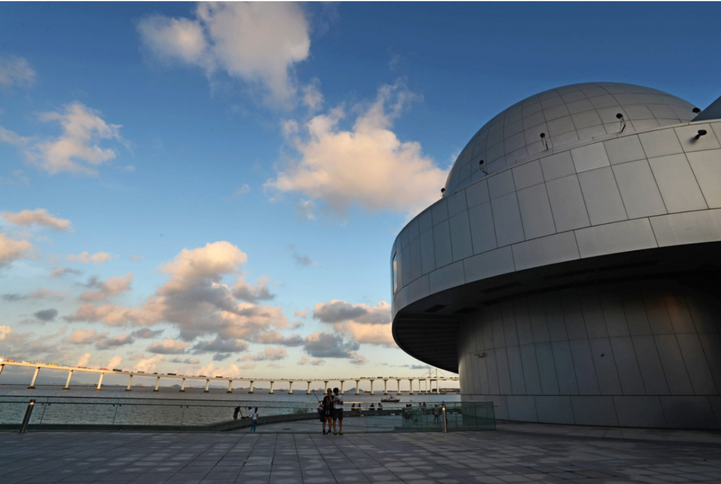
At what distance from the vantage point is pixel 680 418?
15.5 metres

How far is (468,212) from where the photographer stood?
1769 centimetres

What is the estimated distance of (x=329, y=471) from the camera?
7.78 metres

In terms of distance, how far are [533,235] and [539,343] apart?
7274 mm

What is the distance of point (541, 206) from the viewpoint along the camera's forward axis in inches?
609

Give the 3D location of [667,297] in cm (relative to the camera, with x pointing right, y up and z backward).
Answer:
(1466, -266, -1711)

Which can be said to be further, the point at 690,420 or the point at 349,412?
the point at 349,412

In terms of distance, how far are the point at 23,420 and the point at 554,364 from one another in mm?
22615

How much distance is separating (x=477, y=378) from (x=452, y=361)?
70.9ft

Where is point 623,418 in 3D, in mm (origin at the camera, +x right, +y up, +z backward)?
(11897, -7981, -16203)

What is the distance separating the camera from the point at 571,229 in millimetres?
14625

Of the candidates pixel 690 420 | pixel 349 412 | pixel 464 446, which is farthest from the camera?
pixel 349 412

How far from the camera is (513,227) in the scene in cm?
1598

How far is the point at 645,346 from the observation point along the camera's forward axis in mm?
16672

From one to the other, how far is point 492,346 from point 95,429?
19.9m

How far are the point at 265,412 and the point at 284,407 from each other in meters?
41.6

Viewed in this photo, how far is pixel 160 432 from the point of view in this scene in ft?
45.9

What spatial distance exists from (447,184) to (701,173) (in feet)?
50.3

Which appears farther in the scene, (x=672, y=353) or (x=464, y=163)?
(x=464, y=163)

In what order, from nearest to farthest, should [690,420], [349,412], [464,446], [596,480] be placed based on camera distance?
1. [596,480]
2. [464,446]
3. [690,420]
4. [349,412]

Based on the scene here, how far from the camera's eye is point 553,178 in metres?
15.5

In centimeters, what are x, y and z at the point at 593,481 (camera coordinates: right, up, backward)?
(452, -464, -695)

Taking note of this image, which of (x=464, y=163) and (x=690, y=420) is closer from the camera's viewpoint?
(x=690, y=420)
